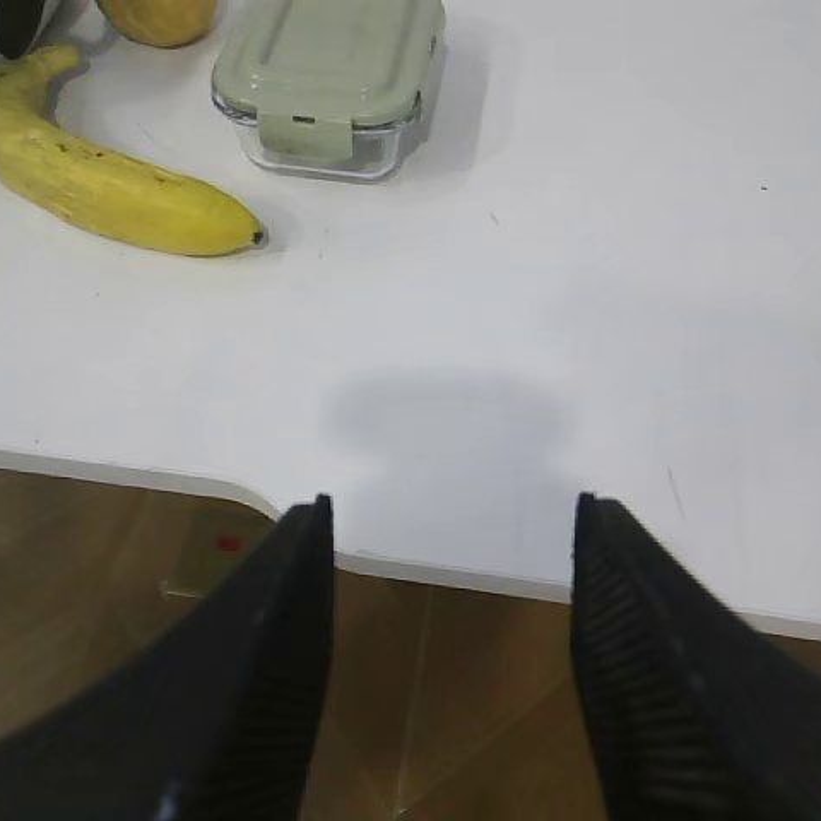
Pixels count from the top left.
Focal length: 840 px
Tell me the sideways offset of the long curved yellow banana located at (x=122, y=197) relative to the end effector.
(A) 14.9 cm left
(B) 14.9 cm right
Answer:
A
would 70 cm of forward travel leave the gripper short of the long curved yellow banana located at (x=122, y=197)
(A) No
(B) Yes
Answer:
A
